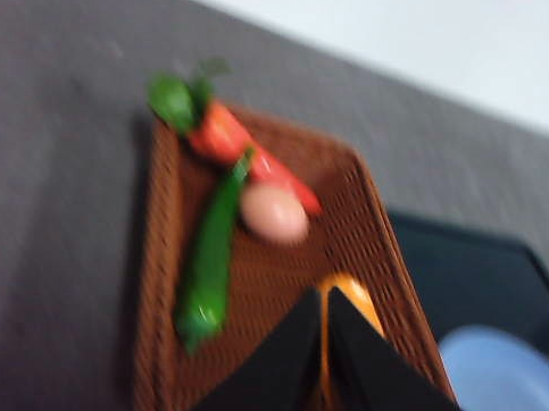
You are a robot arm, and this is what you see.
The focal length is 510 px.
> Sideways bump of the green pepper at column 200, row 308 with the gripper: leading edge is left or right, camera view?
left
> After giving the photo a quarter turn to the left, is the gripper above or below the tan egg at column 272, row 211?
above
